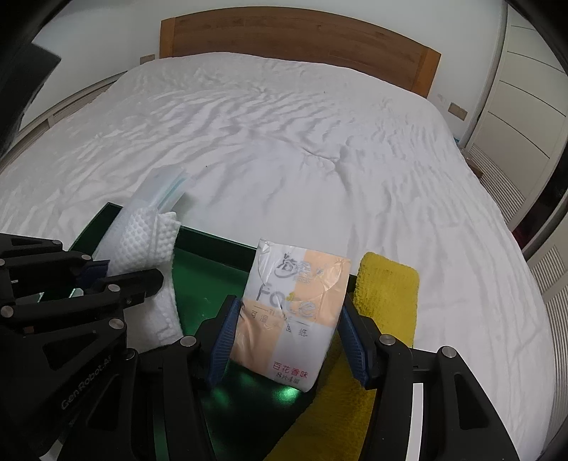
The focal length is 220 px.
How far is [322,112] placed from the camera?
51.9 centimetres

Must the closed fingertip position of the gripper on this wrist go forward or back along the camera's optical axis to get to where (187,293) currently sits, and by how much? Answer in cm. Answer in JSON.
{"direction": "forward", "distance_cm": 4.1}

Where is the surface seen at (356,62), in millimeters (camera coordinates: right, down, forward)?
(381, -985, 874)

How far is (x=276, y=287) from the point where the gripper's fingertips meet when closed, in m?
0.030

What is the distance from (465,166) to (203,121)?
775 millimetres

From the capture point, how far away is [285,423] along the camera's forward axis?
4.46 inches

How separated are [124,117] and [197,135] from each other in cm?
31.1

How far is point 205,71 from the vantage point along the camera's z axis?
66.6 centimetres

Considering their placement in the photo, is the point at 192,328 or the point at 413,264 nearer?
the point at 192,328

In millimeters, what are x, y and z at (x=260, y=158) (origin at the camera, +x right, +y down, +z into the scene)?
(-41, -120, 304)

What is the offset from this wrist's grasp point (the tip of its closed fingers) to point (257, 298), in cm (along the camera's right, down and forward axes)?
(-1.6, -0.9, -2.6)

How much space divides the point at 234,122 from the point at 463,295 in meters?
0.480

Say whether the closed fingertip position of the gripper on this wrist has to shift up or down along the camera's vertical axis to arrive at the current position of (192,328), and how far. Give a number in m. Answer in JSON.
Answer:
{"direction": "down", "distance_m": 0.032}

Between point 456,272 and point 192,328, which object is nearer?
point 192,328

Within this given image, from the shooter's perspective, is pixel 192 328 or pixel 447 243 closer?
pixel 192 328

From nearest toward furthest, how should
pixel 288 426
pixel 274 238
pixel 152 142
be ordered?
1. pixel 288 426
2. pixel 274 238
3. pixel 152 142

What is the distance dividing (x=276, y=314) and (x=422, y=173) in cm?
44.6

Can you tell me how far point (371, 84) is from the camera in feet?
2.328

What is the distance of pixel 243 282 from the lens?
0.606 ft

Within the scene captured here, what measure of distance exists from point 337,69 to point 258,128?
2.326 feet

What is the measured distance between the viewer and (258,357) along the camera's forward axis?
9.4 cm

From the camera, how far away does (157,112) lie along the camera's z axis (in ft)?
1.364

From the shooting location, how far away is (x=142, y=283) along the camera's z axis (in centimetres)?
9.7

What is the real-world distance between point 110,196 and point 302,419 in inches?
12.12

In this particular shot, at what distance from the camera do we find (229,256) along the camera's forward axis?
0.184 metres

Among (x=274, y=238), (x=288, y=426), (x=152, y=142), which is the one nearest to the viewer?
(x=288, y=426)

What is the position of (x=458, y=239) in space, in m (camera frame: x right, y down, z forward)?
(0.261, -0.002, 0.262)
